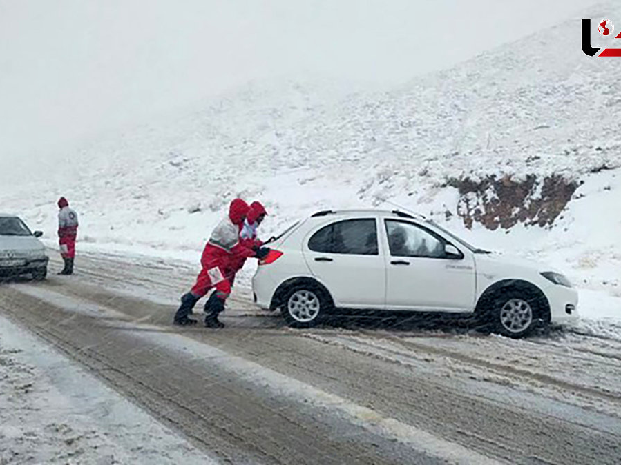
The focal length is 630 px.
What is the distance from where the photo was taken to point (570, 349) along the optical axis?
7.33m

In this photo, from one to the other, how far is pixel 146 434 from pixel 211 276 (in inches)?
149

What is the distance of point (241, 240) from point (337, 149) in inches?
1141

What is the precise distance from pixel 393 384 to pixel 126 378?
250cm

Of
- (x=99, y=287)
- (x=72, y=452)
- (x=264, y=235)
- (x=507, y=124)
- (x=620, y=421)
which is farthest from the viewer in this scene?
(x=507, y=124)

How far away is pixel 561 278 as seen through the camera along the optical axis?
7944 mm

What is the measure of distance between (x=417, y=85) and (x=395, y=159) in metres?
17.4

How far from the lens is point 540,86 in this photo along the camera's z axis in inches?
1434

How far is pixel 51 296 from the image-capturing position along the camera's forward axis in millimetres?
10839

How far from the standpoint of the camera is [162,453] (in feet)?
13.6

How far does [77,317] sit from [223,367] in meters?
3.54

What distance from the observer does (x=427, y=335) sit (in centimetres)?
785

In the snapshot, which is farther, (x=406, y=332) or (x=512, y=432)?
(x=406, y=332)

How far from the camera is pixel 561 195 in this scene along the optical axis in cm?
1652

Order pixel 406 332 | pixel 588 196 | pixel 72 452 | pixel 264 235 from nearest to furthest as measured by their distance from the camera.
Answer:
pixel 72 452 < pixel 406 332 < pixel 588 196 < pixel 264 235

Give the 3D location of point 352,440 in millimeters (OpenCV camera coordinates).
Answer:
(297, 1476, 4479)

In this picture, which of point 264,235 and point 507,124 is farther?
point 507,124

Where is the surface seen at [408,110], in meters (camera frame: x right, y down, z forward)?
(6.28, -7.87, 40.73)

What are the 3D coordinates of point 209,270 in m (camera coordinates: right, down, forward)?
(-1.32, 0.49, 8.18)

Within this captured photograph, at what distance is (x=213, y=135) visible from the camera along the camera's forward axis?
51.7 m

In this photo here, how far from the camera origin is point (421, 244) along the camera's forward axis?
806 cm

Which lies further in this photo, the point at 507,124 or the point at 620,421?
the point at 507,124

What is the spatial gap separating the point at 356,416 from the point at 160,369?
2241 millimetres
